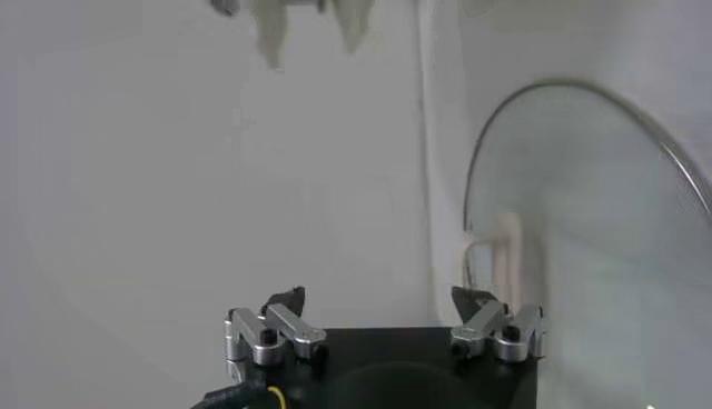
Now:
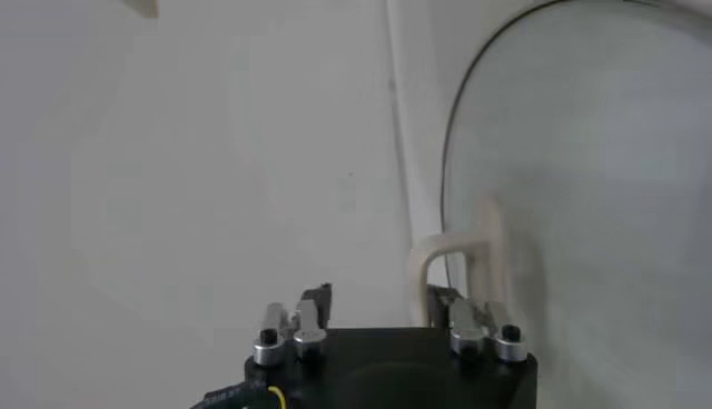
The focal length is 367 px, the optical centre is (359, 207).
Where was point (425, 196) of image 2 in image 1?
[447, 203]
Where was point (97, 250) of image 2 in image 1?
[164, 238]
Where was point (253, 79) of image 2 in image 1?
[304, 98]
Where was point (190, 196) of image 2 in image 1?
[245, 195]
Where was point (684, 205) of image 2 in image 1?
[626, 222]
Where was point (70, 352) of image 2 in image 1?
[135, 324]
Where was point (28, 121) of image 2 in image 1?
[116, 128]
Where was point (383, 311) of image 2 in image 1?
[403, 300]
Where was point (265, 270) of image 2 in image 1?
[304, 260]
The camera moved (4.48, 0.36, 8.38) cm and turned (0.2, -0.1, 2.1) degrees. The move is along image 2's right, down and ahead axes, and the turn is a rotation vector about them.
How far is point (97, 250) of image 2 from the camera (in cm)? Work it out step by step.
Same point in image 1: (164, 238)
Lens distortion: small
Corrected for the turn = (164, 238) rotated by (-0.2, 0.1, -2.1) degrees = (166, 246)
Shift in x = 166 - 97 = 69 px
Pixels from centre = 166 - 359 = -193 px
Depth = (focal length · move right - pixels from centre · move ahead) / shift = (367 · 4.48 - (-193) · 8.38) / 69 = (1644.16 - (-1617.34)) / 69 = 3261.5 / 69 = 47.3 cm
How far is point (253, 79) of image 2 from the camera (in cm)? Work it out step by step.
Same point in image 1: (304, 98)
Lens distortion: small
Corrected for the turn = (304, 98) rotated by (-0.2, 0.1, -2.1) degrees = (301, 101)
Shift in x = 301 - 253 = 48 px
Pixels from centre = 301 - 359 = -58 px
Depth = (focal length · move right - pixels from centre · move ahead) / shift = (367 · 4.48 - (-58) · 8.38) / 48 = (1644.16 - (-486.04)) / 48 = 2130.2 / 48 = 44.4 cm
